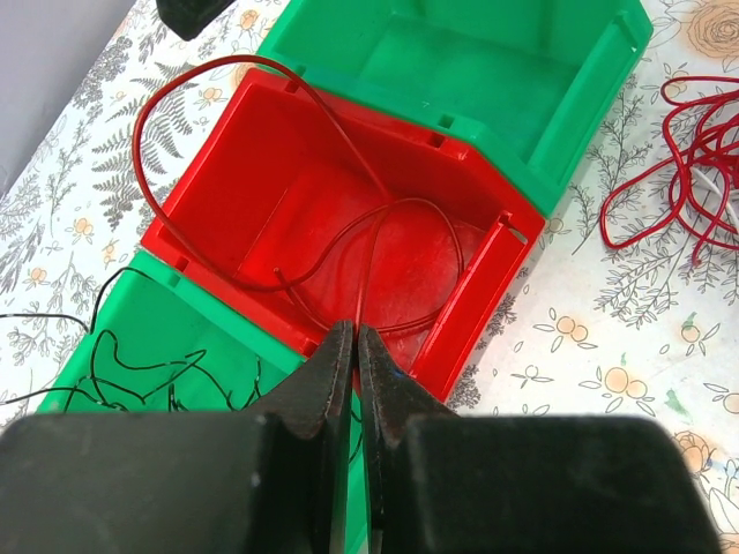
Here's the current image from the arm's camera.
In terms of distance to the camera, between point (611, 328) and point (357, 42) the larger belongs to point (357, 42).
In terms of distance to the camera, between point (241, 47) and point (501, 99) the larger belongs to point (241, 47).
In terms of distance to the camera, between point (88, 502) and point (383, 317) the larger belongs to point (383, 317).
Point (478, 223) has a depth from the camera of 260 millimetres.
